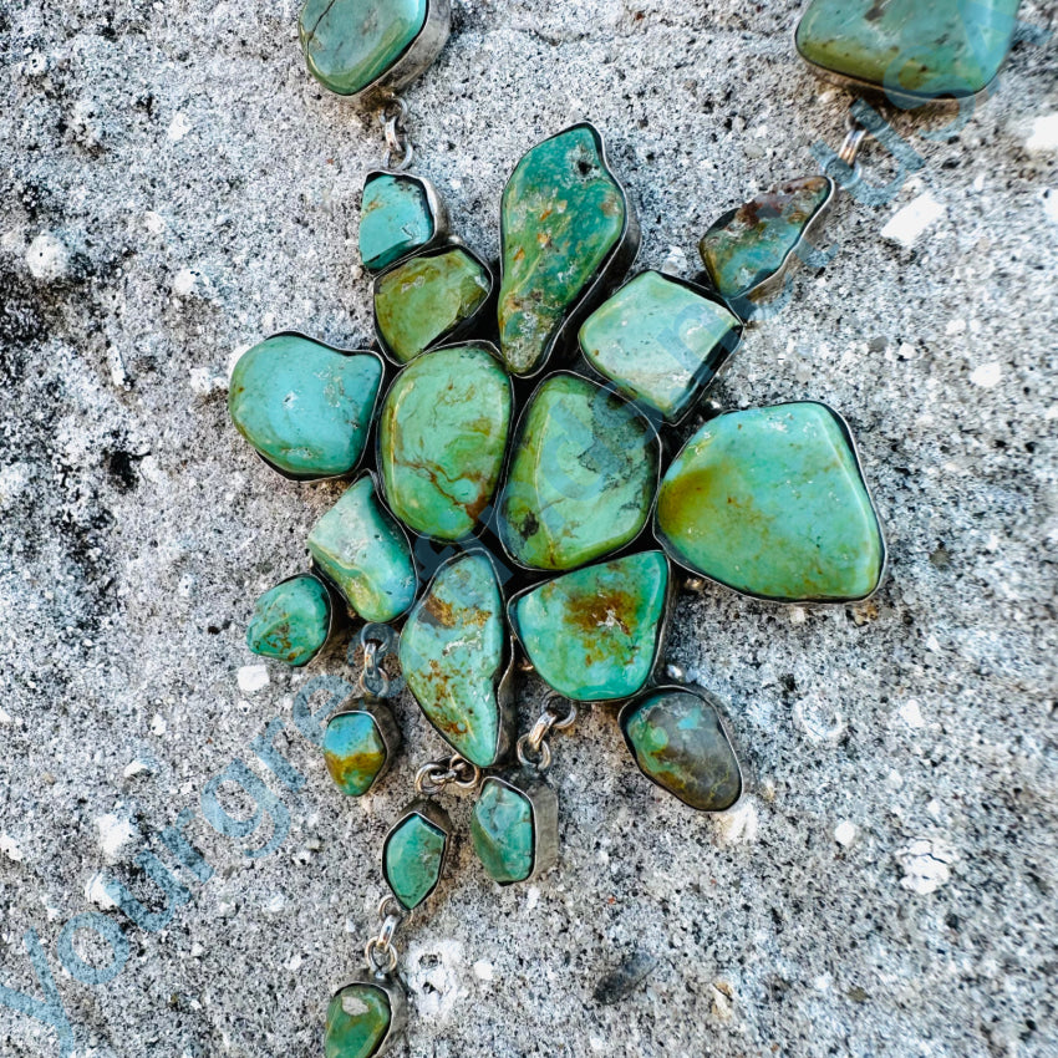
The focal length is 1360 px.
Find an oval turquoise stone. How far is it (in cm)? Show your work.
Location: (774, 507)
Edge pixels: (672, 462), (884, 557)
Size in the image = √((884 − 672)² + (557 − 462)²) = 232 px
Physical size ≈ 2.8 cm
Distance = focal length × physical size / size in the image = 1360 × 2.8 / 232 = 16.4 cm
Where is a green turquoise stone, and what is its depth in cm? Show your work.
Location: (554, 239)
Edge pixels: (517, 374), (586, 125)
Size in the image = √((586 − 517)² + (374 − 125)²) = 258 px
Physical size ≈ 3.3 cm
Distance = focal length × physical size / size in the image = 1360 × 3.3 / 258 = 17.4 cm
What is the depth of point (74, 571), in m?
0.21
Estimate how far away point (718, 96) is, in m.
0.18
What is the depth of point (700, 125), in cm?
18.3
